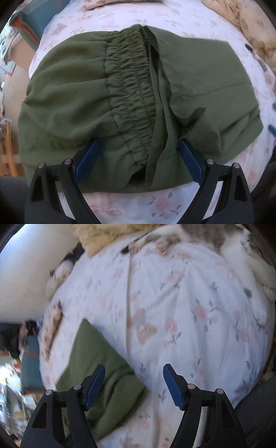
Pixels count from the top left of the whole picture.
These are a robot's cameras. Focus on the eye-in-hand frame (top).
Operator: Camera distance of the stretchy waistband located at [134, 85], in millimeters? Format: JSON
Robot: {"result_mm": 107}
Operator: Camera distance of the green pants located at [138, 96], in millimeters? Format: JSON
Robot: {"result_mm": 105}
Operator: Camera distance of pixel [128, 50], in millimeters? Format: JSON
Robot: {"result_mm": 110}
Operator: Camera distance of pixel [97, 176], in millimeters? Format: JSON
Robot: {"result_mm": 90}
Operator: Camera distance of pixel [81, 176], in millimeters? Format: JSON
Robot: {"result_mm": 60}
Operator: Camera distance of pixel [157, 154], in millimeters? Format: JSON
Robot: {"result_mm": 99}
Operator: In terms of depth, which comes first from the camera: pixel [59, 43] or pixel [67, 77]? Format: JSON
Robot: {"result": "pixel [67, 77]"}
